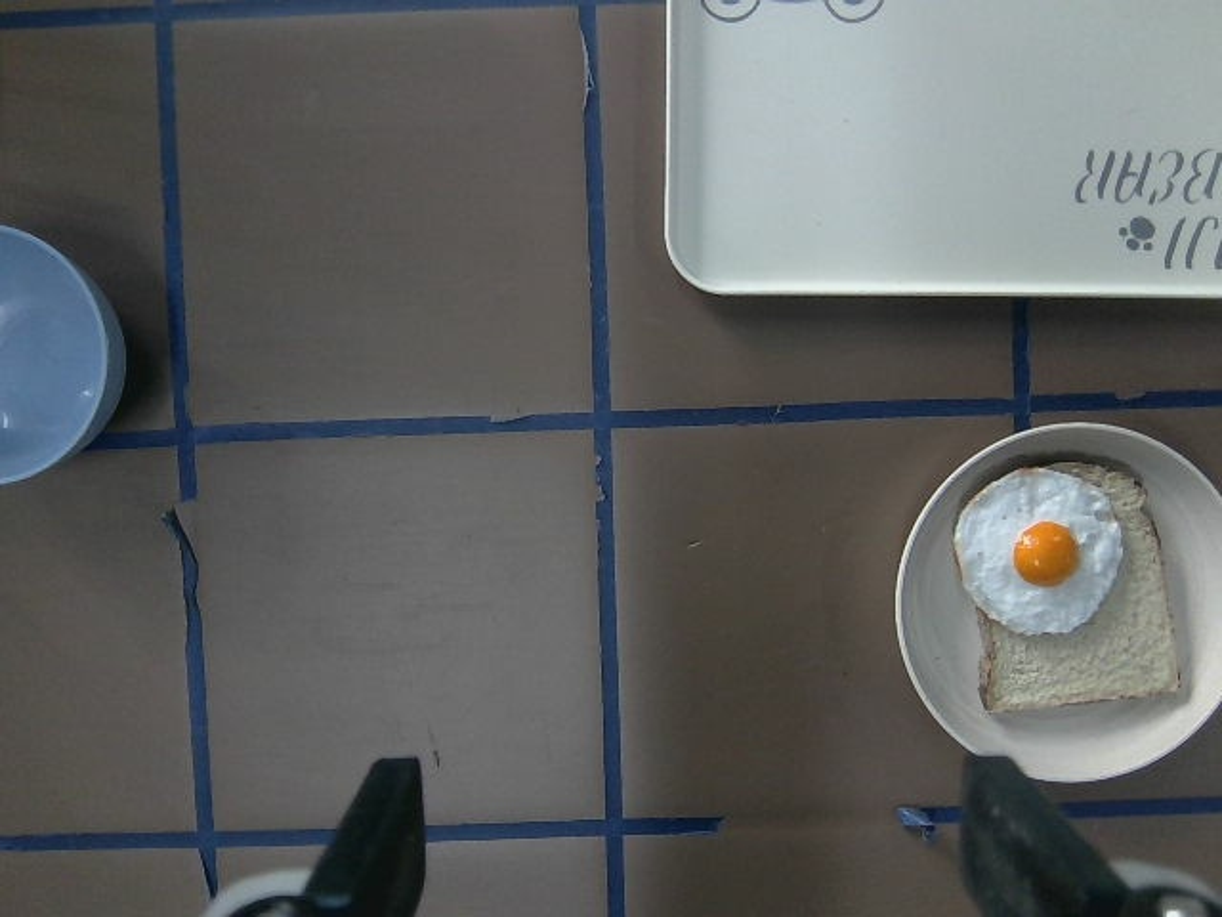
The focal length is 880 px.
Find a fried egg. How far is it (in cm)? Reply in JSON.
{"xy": [1037, 535], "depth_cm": 47.8}
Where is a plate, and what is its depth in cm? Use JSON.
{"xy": [1100, 740], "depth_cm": 50.3}
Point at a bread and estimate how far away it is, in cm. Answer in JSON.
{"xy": [1117, 658], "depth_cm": 49.5}
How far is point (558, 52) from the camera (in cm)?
49.9
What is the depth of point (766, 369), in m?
0.507
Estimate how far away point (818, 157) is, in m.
0.500
